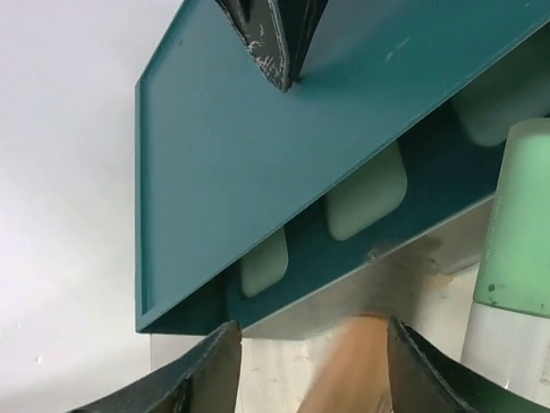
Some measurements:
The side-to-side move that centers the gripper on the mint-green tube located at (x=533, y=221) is 0.081 metres right.
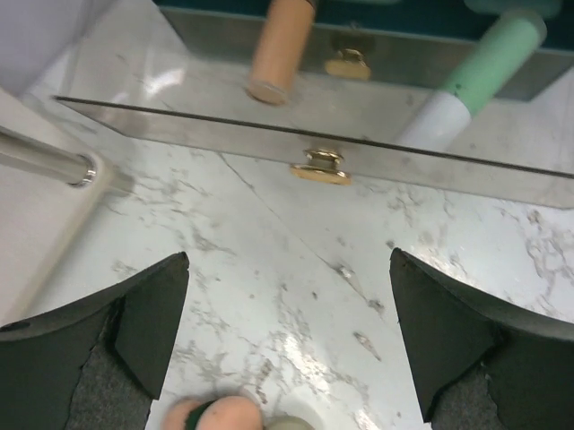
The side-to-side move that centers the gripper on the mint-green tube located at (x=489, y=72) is 0.126 metres right.
